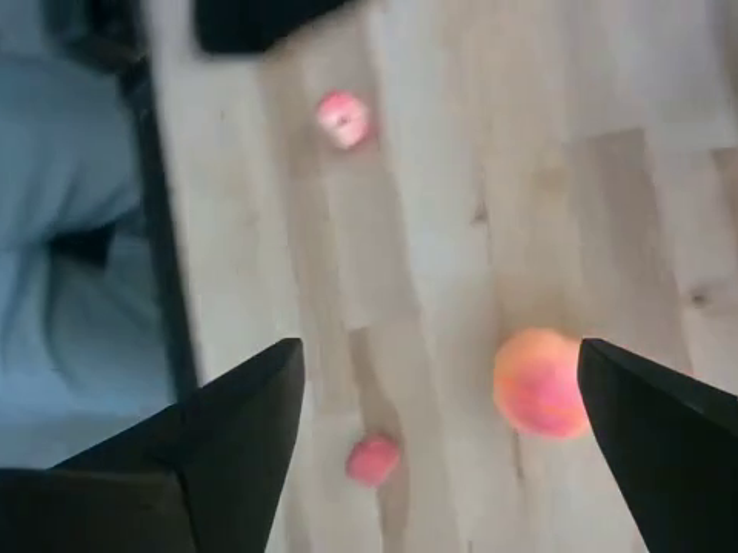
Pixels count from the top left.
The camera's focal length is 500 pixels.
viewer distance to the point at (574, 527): 255mm
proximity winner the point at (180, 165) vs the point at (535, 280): the point at (535, 280)
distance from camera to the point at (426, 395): 275mm
